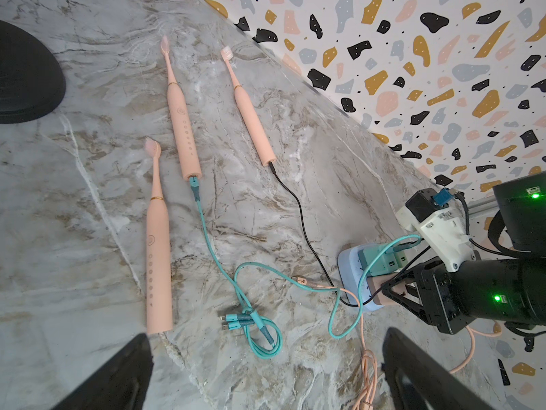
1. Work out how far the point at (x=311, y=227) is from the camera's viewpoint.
0.394 m.
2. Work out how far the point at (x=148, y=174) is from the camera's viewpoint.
0.283 m.
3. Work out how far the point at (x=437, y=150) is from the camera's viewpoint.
0.658 m.
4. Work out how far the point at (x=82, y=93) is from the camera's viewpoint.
0.275 m.
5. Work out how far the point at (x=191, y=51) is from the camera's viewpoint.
0.390 m.
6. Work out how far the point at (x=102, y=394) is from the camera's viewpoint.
0.062 m.
